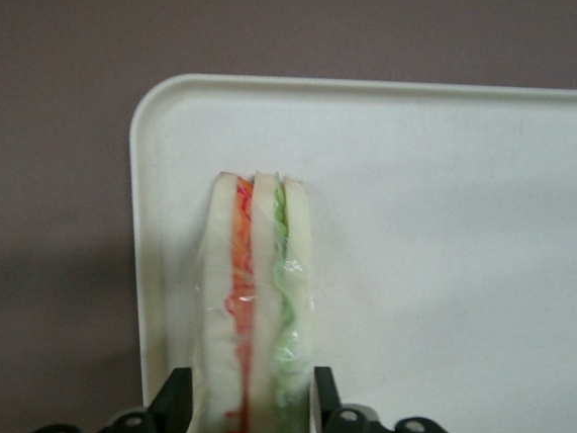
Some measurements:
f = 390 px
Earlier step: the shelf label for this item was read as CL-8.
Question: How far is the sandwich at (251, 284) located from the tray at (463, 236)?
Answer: 15.5 cm.

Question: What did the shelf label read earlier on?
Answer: The shelf label read CL-8.

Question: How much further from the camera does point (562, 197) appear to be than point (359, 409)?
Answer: 14.3 cm.

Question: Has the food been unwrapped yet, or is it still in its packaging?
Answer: Still wrapped

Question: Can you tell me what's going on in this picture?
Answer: Two black gripper fingers are on either side of a sandwich in clear wrap, over a pale tray on a brownish surface.

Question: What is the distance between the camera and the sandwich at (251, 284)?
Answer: 16.2 cm.

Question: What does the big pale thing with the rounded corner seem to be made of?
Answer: Plastic, by the look of it

